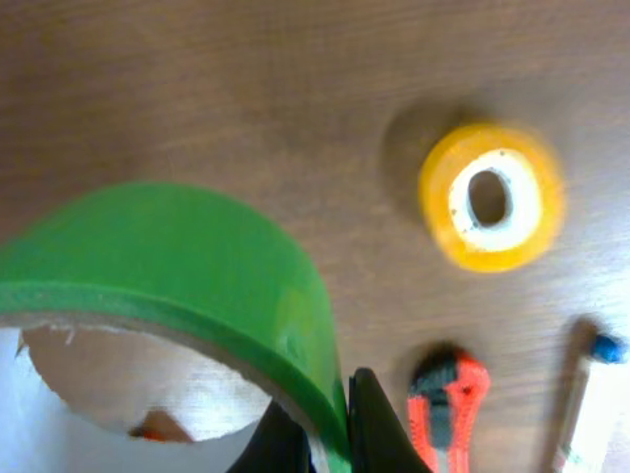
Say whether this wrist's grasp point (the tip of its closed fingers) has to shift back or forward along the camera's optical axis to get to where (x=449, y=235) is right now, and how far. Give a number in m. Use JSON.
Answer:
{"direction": "forward", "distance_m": 0.073}

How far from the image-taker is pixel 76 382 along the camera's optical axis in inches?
9.20

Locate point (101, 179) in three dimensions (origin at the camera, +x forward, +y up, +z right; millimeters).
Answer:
(192, 25, -94)

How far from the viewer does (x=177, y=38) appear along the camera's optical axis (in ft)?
0.555

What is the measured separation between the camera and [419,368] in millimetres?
213

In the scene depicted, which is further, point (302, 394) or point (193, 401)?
point (193, 401)

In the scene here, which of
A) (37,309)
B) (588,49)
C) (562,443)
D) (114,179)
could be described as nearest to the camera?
(37,309)

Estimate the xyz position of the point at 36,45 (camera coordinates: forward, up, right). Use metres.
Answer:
(0.175, 0.077, -0.112)

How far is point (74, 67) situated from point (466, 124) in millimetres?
161

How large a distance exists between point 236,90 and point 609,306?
0.636 ft

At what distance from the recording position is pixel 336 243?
0.193 meters

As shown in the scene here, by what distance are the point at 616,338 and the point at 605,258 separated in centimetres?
4.4

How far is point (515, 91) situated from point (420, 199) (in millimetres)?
56

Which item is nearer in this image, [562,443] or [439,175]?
[439,175]

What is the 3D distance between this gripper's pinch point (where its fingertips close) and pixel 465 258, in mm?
98

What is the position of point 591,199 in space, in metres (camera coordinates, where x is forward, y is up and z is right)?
(0.176, 0.016, 0.118)

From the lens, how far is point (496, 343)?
0.204m

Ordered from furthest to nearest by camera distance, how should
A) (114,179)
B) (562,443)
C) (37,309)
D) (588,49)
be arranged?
(562,443), (114,179), (588,49), (37,309)

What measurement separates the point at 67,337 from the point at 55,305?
0.627 ft

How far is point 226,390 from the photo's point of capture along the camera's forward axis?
0.747 ft

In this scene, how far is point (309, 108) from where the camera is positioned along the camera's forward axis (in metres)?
0.174

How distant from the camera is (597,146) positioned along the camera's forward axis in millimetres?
168

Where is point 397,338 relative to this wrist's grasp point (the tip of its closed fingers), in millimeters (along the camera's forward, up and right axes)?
(113, -16, 37)

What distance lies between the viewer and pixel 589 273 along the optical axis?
7.38 inches

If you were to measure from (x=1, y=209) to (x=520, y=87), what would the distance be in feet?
0.764

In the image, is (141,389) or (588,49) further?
(141,389)

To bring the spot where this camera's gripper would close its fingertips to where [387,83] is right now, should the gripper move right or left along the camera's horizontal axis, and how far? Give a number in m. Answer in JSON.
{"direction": "right", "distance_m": 0.026}
